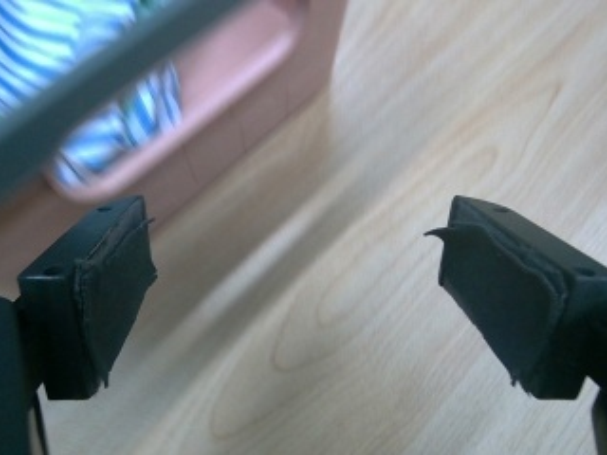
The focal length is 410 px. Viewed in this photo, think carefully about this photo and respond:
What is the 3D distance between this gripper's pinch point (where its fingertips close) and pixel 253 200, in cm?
5.9

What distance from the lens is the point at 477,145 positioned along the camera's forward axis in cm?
18.0

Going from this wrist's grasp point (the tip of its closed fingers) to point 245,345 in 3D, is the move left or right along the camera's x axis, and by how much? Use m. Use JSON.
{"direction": "left", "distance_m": 0.021}

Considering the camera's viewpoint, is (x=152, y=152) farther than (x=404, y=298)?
No

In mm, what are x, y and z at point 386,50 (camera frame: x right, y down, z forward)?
(38, -83, 197)

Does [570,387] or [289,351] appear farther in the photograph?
[289,351]

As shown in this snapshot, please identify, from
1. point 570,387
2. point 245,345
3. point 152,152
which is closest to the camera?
point 570,387

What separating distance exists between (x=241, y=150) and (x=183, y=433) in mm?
107

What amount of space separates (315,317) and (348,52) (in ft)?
0.41

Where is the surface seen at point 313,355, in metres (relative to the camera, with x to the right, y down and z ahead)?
(0.003, 0.045, 0.146)

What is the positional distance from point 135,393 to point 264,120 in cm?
11.2

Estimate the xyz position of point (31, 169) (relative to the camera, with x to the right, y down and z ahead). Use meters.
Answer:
(-0.060, -0.013, 0.085)

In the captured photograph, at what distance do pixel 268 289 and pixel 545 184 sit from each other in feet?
0.39

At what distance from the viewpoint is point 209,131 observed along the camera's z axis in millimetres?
139

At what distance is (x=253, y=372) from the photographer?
0.14 metres

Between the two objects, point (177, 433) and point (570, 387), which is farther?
point (177, 433)

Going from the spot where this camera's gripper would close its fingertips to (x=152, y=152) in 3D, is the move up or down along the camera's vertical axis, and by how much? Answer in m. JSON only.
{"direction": "up", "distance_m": 0.025}

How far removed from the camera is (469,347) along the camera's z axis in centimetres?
15.0

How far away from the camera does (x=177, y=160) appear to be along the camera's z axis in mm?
137

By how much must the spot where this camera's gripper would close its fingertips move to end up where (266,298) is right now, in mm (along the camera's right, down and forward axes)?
(-14, 24, 40)

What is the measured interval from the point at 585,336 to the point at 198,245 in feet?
0.40

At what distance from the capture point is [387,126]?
0.18 m

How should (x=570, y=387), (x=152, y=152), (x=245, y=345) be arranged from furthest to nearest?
(x=245, y=345), (x=152, y=152), (x=570, y=387)

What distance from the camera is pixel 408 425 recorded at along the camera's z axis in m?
0.14

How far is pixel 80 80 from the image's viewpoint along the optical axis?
0.266ft

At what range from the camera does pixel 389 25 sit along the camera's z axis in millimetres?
203
